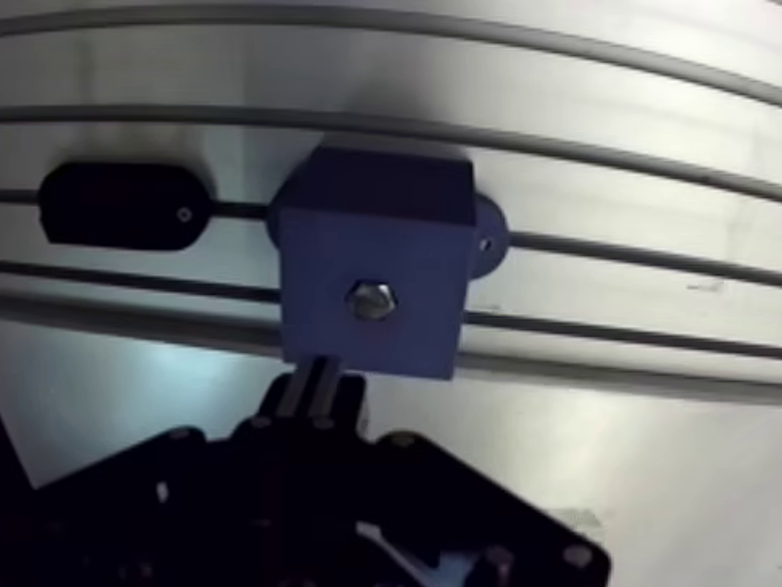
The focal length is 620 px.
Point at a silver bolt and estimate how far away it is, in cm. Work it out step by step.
Pixel: (370, 297)
Edge pixels: (347, 300), (395, 300)
Size in pixels = 395 - 347 = 48 px
Physical size ≈ 1.9 cm
Distance = focal length * physical size / size in pixels = 620 * 1.9 / 48 = 24.5 cm
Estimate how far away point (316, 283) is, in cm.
24.1
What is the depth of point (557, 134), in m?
0.272
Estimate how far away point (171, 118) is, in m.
0.276
